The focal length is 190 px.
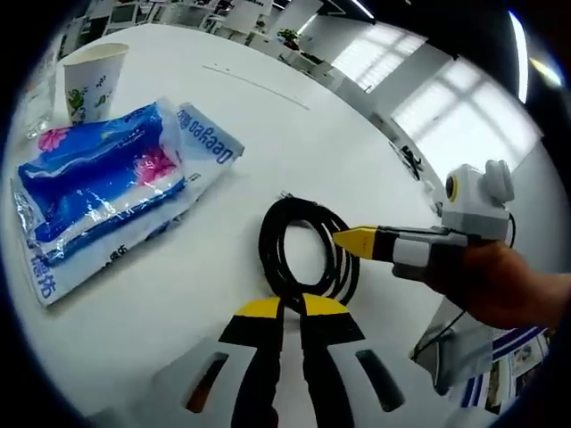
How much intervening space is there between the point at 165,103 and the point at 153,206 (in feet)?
0.260

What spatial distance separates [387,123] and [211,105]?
2.930 m

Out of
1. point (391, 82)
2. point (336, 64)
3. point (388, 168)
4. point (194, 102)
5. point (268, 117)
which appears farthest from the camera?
point (336, 64)

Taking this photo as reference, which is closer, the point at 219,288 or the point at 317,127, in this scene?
the point at 219,288

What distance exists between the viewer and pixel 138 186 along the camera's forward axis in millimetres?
98

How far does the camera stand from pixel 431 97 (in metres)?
1.749

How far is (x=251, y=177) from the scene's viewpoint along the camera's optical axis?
0.626ft

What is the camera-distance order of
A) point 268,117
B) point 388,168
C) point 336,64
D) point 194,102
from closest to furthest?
point 194,102 → point 268,117 → point 388,168 → point 336,64

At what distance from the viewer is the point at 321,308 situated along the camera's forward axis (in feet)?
0.293

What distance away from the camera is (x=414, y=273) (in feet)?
0.463

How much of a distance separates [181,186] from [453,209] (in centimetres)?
23.4

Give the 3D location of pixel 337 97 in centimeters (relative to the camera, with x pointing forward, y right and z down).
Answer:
(100.0, 28.8, -72.5)

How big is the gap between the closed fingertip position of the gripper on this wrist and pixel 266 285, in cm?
2.2

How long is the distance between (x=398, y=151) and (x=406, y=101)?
169.1 centimetres

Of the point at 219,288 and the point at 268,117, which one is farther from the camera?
the point at 268,117

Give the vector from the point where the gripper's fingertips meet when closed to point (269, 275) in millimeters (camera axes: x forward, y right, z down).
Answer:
(10, -14, -4)

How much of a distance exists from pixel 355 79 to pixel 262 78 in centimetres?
362.4

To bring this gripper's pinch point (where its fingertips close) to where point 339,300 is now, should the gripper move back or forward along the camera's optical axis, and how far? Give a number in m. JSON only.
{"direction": "forward", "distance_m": 0.035}

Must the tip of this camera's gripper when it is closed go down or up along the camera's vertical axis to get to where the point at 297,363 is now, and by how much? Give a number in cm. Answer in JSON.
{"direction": "down", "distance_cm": 6.6}

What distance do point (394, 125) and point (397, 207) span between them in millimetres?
2569

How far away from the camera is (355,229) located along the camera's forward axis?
16.6 centimetres

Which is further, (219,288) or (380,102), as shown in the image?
(380,102)

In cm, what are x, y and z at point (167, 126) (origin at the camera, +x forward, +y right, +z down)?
(10.8, -9.3, -6.5)

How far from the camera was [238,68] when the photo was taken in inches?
14.54

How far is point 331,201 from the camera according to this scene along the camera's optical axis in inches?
10.10

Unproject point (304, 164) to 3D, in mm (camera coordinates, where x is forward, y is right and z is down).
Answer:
(269, 19, -71)

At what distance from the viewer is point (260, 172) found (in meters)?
0.202
